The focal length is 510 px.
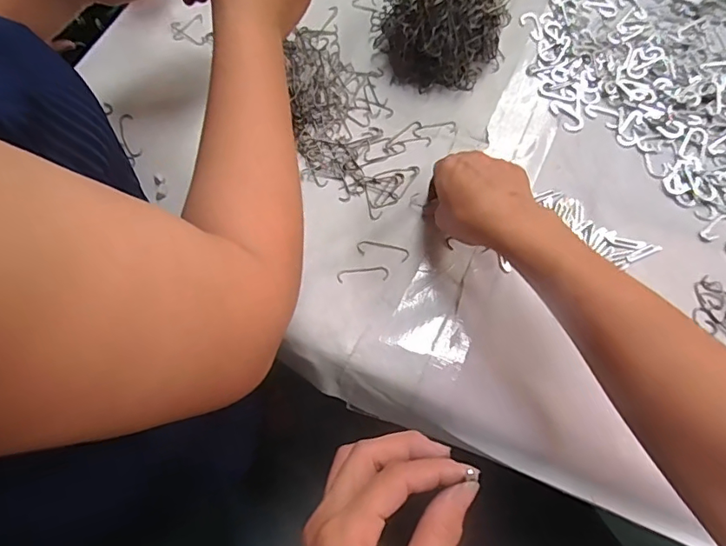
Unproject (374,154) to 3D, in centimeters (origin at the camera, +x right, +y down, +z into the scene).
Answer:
(1.1, -11.2, 47.8)

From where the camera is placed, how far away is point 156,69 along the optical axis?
51.8cm

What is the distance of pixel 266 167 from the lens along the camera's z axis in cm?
30.1

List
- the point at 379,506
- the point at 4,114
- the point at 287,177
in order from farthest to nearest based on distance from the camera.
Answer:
1. the point at 287,177
2. the point at 379,506
3. the point at 4,114

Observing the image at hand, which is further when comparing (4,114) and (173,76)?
(173,76)

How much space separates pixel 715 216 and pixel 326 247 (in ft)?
1.110

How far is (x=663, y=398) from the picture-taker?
0.270 metres

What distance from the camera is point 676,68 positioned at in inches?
19.60

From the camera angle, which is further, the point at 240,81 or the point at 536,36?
the point at 536,36

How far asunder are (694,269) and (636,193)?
0.266 feet

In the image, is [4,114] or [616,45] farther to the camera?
[616,45]

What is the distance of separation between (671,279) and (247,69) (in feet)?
1.225

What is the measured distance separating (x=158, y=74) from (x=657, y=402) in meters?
0.516

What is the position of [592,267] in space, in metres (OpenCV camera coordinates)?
(0.138, -0.003, 0.306)

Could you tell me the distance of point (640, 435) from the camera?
11.56 inches

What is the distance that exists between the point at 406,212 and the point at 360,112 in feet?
0.391

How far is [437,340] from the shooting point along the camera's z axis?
40.8cm

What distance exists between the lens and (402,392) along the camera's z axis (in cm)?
39.8

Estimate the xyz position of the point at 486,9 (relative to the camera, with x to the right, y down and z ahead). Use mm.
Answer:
(111, -237, 457)

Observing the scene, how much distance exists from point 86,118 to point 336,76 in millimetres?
299

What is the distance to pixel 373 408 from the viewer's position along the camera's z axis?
421mm

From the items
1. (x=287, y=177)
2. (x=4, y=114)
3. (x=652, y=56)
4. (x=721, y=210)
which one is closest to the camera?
(x=4, y=114)

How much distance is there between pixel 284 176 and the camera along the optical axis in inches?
12.30
